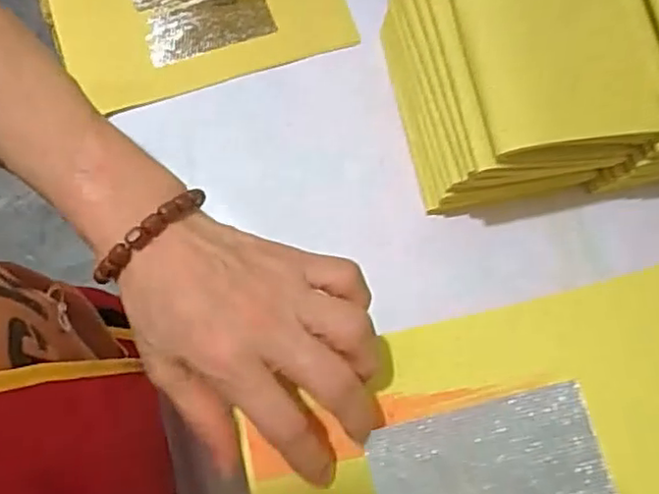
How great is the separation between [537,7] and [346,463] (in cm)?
29.5

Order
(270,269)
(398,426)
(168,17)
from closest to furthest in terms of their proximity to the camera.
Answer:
(270,269) < (398,426) < (168,17)

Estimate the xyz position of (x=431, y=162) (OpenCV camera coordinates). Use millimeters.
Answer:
(71, -59, 444)

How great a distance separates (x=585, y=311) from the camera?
12.40 inches

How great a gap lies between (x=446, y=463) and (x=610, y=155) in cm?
23.5

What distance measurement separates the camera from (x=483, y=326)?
316 mm

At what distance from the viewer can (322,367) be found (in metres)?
0.26

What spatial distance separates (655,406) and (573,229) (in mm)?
188

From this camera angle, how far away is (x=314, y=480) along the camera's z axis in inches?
11.16

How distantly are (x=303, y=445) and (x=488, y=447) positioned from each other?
91mm

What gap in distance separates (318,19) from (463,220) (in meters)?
0.20

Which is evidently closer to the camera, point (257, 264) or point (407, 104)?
point (257, 264)

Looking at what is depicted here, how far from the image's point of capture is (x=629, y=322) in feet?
1.03

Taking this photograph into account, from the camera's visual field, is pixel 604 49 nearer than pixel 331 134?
Yes

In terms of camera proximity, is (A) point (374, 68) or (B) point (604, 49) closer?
(B) point (604, 49)

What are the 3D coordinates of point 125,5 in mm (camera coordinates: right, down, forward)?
(-170, -201, 510)

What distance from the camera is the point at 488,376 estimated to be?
31.0cm

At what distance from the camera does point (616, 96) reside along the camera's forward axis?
1.263 ft

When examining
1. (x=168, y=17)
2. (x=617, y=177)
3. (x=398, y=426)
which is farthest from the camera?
(x=168, y=17)

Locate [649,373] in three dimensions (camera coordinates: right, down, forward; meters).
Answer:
(0.151, 0.059, 0.311)

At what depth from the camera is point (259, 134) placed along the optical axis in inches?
18.96

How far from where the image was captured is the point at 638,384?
0.31 metres
